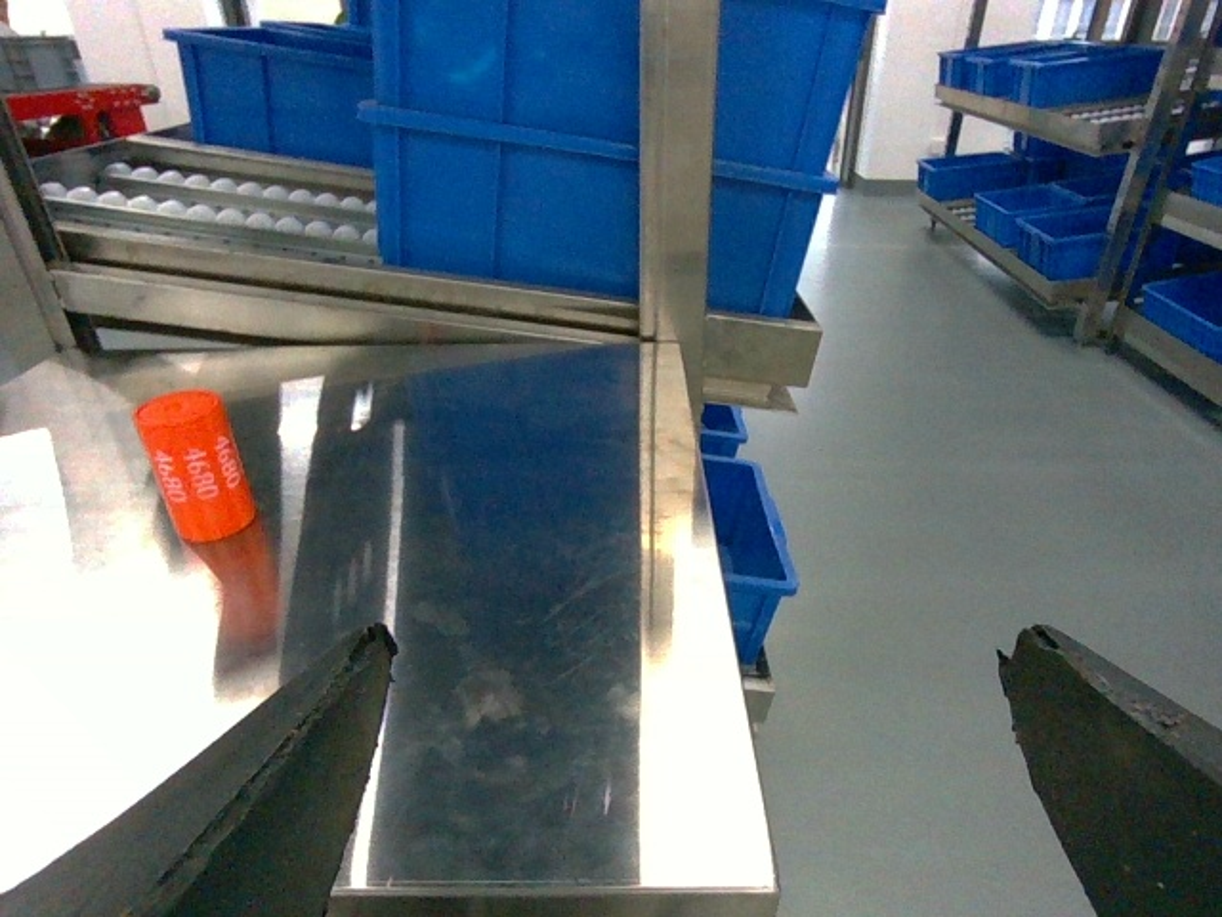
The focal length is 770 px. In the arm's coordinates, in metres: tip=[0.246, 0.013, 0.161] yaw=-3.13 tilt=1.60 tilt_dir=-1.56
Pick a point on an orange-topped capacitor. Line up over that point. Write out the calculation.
Orange-topped capacitor: pixel (184, 428)
Going straight down, the gripper lands: below the picture
Error right in the picture ≈ -0.261 m
Error up in the picture ≈ 0.310 m
Picture right, in the arm's axes = (cos(yaw), sin(yaw)) = (cos(-3.13), sin(-3.13)) = (-1.000, -0.012)
Picture up, in the arm's axes = (-sin(yaw), cos(yaw)) = (0.012, -1.000)
Move = error right · picture right + error up · picture up = -0.261 · (-1.000, -0.012) + 0.310 · (0.012, -1.000) = (0.265, -0.307) m
Target = tip + move = (0.246, 0.013) + (0.265, -0.307) = (0.511, -0.294) m
Length of the move = √(0.265² + (-0.307)²) = 0.406 m
Lined up before moving (within 0.02 m)? 0.406 ≥ 0.02, so no
